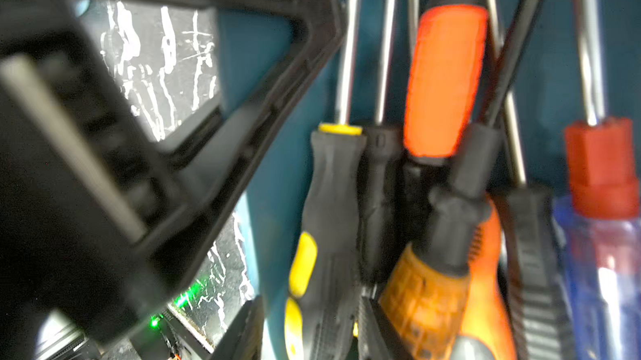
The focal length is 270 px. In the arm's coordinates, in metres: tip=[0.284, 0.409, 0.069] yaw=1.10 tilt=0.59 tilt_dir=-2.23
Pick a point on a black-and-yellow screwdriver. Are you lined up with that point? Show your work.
Black-and-yellow screwdriver: pixel (325, 248)
Spot straight below the gripper: (313, 312)
Offset right in the picture ≈ 0.003 m
Offset up in the picture ≈ 0.025 m
Picture right, in the arm's axes = (cos(yaw), sin(yaw)) = (cos(1.10), sin(1.10)) = (0.454, 0.891)
Picture up, in the arm's axes = (-sin(yaw), cos(yaw)) = (-0.891, 0.454)
Move = offset right × picture right + offset up × picture up = 0.003 × (0.454, 0.891) + 0.025 × (-0.891, 0.454) = (-0.021, 0.014) m
New position = tip + move = (0.284, 0.409) + (-0.021, 0.014) = (0.263, 0.423) m
Distance to move = √((-0.021)² + 0.014²) = 0.025 m
Lined up (within 0.02 m)? 0.025 ≥ 0.02, so no
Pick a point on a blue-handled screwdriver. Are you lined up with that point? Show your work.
Blue-handled screwdriver: pixel (607, 269)
Spot straight below the gripper: (313, 312)
Offset right in the picture ≈ 0.073 m
Offset up in the picture ≈ 0.029 m
Picture right, in the arm's axes = (cos(yaw), sin(yaw)) = (cos(1.10), sin(1.10)) = (0.454, 0.891)
Picture up, in the arm's axes = (-sin(yaw), cos(yaw)) = (-0.891, 0.454)
Move = offset right × picture right + offset up × picture up = 0.073 × (0.454, 0.891) + 0.029 × (-0.891, 0.454) = (0.007, 0.078) m
New position = tip + move = (0.284, 0.409) + (0.007, 0.078) = (0.291, 0.487) m
Distance to move = √(0.007² + 0.078²) = 0.078 m
Lined up (within 0.02 m)? 0.078 ≥ 0.02, so no
